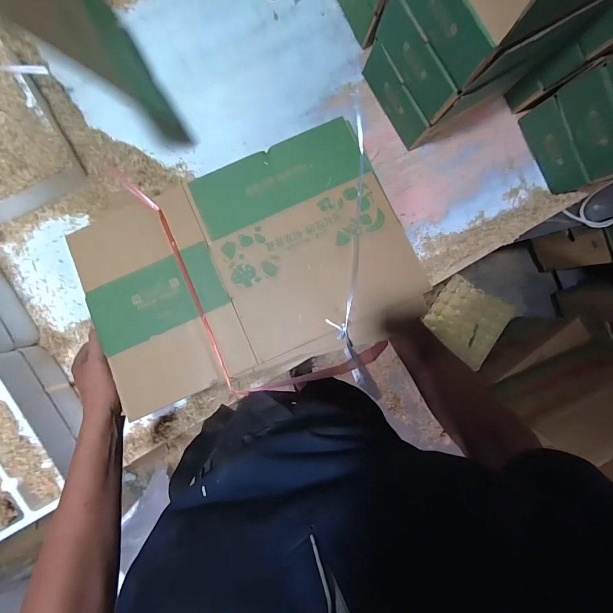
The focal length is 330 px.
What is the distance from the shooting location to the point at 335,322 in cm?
43.5

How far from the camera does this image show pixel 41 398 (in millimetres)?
530

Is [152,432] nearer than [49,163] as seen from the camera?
No

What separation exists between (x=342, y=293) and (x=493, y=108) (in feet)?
2.038

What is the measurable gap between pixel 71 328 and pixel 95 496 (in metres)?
0.351

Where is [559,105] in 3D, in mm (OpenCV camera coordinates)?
(489, -388, 645)

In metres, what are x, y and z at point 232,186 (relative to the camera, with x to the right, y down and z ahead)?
(-0.104, -0.168, 0.471)

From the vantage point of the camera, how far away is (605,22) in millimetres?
524

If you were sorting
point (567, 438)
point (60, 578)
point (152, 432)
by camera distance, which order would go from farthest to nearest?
point (567, 438) → point (152, 432) → point (60, 578)

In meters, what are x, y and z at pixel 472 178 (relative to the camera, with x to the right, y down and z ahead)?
(0.366, -0.281, 0.736)

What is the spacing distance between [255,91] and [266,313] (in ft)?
1.634

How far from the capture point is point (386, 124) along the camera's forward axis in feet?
2.317

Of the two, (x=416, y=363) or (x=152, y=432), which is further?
(x=152, y=432)

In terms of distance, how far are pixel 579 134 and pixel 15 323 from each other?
108.5cm

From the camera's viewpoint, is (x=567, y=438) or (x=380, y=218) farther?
(x=567, y=438)

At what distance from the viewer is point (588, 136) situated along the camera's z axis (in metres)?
0.635

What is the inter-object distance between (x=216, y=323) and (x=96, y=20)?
47.5cm

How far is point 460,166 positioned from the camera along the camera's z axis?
72.3 cm

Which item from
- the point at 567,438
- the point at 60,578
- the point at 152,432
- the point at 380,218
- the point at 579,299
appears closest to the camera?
the point at 60,578

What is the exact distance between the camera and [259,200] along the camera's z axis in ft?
1.547

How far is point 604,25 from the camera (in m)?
0.527

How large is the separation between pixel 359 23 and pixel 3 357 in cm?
86.2

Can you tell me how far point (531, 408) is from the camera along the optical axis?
96.8 centimetres
